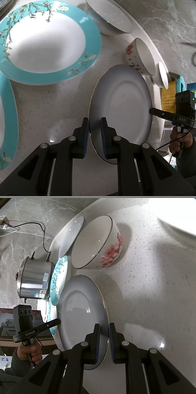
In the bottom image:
How much distance separates the camera from the steel pot located at (35, 279)? The depth at the steel pot located at (35, 279) is 38.1 cm.
distance camera the surface at (154, 285) The distance from the camera to the surface at (154, 285) is 11.0 cm.
How far off is the surface at (181, 319) from whoever took this picture? The surface at (181, 319) sits 7.6 cm from the camera.
Give me the depth of the surface at (96, 321). The estimated depth of the surface at (96, 321) from the camera is 13.5 cm.
Which one's nearer, the surface at (68, 308) or the surface at (126, 239)? Of the surface at (68, 308) and the surface at (126, 239), the one in front from the camera's view is the surface at (126, 239).
